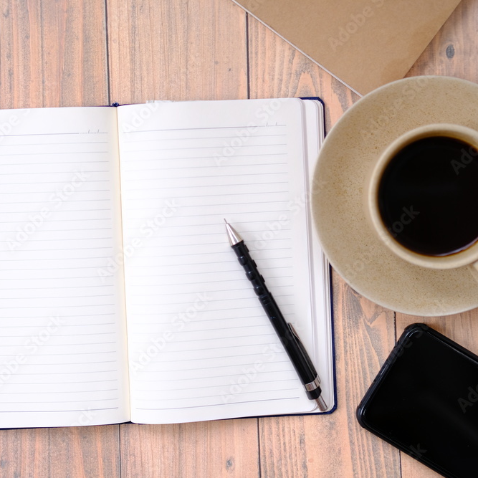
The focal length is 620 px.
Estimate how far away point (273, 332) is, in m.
0.41
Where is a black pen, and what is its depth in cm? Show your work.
Position in the image: (279, 322)
Endpoints: (225, 221), (325, 409)
Size in the image = √((325 − 225)² + (409 − 221)²) = 213 px
Real size ≈ 14.0 cm
Depth = focal length × real size ÷ size in the image = 620 × 14.0 ÷ 213 = 40.8 cm
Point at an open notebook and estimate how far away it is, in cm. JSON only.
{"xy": [113, 261], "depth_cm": 41.2}
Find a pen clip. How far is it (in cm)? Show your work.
Position in the image: (302, 348)
Endpoints: (288, 322), (317, 378)
Size in the image = √((317 − 288)² + (378 − 322)²) = 63 px
Real size ≈ 4.3 cm
Depth = focal length × real size ÷ size in the image = 620 × 4.3 ÷ 63 = 42.3 cm
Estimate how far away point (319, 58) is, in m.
0.41
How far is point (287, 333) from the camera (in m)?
0.40
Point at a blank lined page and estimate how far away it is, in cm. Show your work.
Position in the image: (198, 262)
Endpoints: (213, 102), (213, 417)
Size in the image = 417 − 102 = 315 px
Real size ≈ 21.0 cm
Depth = focal length × real size ÷ size in the image = 620 × 21.0 ÷ 315 = 41.3 cm
